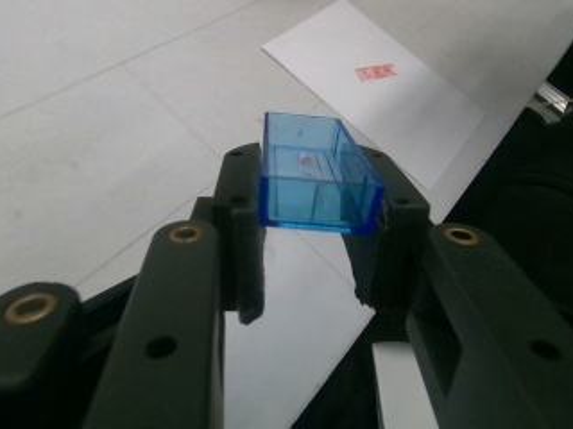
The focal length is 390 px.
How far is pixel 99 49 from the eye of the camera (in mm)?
221

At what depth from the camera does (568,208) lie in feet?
0.884

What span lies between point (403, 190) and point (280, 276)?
11.2 cm

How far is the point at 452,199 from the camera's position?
9.98 inches

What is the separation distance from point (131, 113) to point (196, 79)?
0.047 meters

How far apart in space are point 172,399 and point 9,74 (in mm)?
223

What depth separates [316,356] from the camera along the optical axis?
181 millimetres

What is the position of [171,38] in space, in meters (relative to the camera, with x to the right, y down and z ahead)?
(-0.073, -0.112, 0.241)

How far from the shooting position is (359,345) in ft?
0.689

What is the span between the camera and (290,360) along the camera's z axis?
17.6cm

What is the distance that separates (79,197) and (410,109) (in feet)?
0.730

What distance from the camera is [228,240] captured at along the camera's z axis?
84 mm

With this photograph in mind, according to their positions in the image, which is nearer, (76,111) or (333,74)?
(76,111)

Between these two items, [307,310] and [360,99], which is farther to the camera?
[360,99]

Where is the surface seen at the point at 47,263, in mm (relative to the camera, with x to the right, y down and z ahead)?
(-103, 21, 162)

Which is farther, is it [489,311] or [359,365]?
[359,365]

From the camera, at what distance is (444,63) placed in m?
0.318

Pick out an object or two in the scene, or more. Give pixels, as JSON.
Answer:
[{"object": "clear blue cap", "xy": [314, 176]}]
